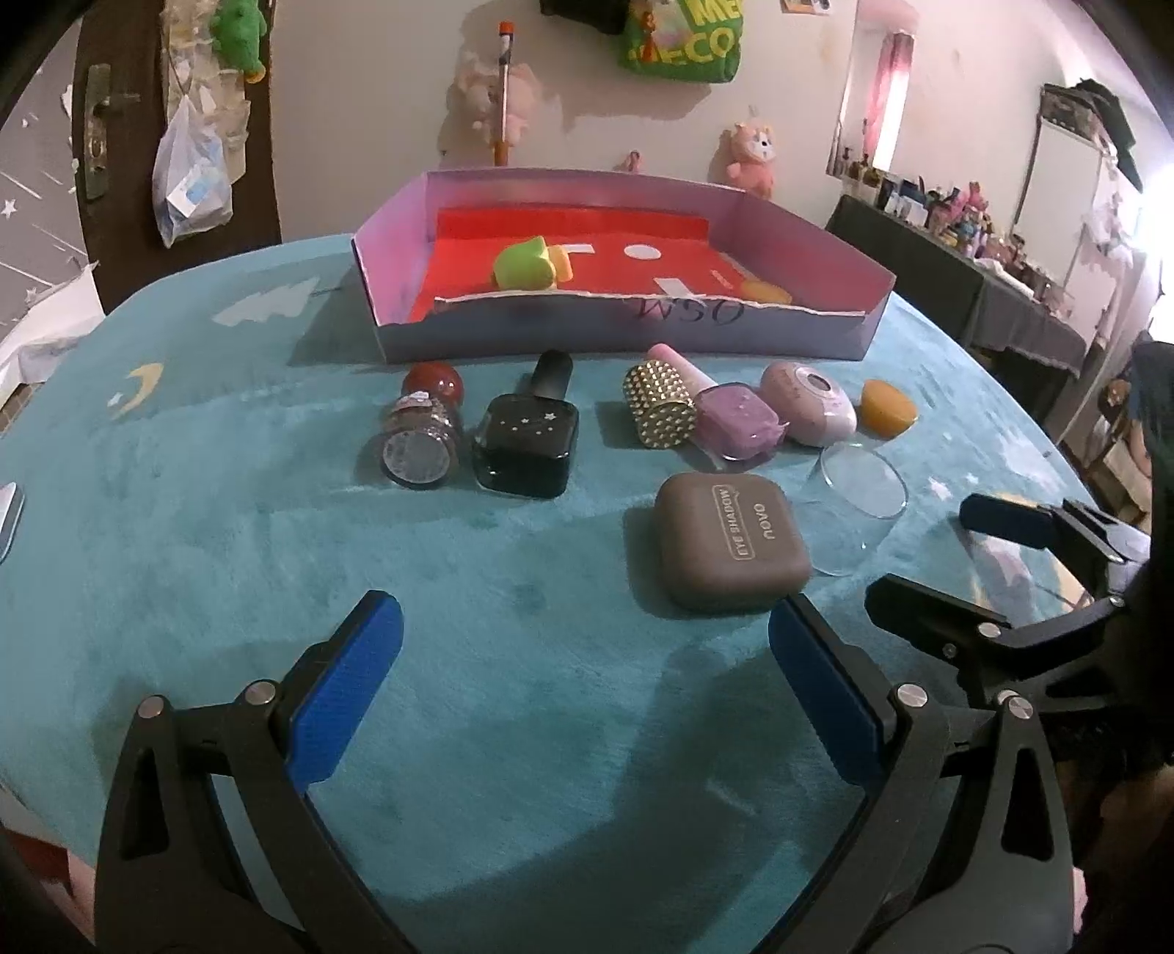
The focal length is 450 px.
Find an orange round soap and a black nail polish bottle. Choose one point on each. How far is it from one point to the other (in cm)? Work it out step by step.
Orange round soap: at (886, 407), depth ≈ 20.4 cm
Black nail polish bottle: at (527, 440), depth ≈ 15.4 cm
Gap across the image ≈ 18.5 cm
Depth gap = 20.4 - 15.4 = 5.0 cm
Distance = sqrt(gap across the image^2 + depth gap^2) = sqrt(18.5^2 + 5.0^2) = 19.2 cm
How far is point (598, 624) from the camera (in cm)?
12.8
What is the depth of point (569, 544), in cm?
14.8
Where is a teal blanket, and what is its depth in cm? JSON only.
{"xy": [221, 514], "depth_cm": 13.7}
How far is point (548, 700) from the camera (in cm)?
11.0
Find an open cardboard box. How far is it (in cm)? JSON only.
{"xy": [624, 334], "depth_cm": 22.3}
